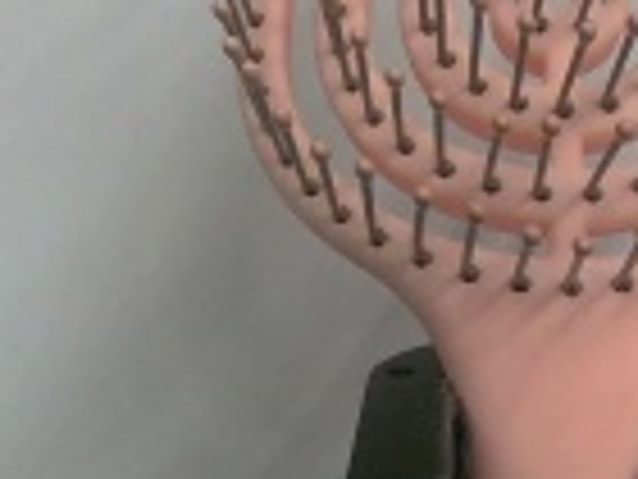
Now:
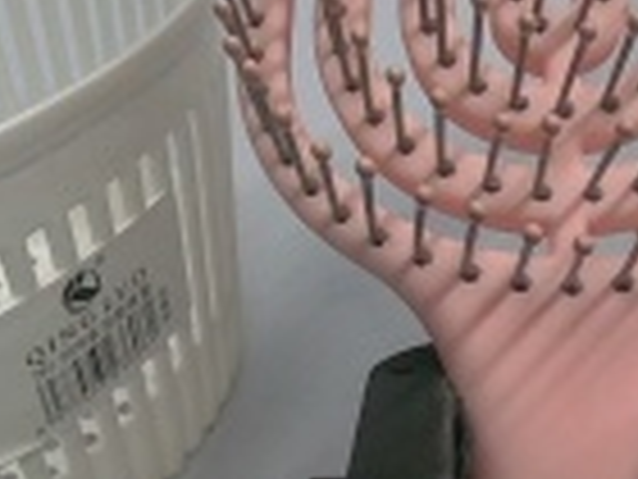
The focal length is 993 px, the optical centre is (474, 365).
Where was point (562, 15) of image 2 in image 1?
moved
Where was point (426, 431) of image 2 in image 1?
on the gripper
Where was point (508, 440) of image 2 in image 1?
moved
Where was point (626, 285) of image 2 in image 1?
moved
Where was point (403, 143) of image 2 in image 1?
moved
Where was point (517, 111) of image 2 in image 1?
moved
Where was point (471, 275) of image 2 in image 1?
moved
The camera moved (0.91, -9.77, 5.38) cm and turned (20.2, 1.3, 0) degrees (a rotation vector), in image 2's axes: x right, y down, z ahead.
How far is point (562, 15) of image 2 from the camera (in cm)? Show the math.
In image 1: it moved, so can't triangulate
Depth by eye ~ 8.9 cm
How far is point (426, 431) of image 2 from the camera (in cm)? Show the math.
In image 1: it moves with the camera, so can't triangulate
Depth by eye ~ 8.7 cm
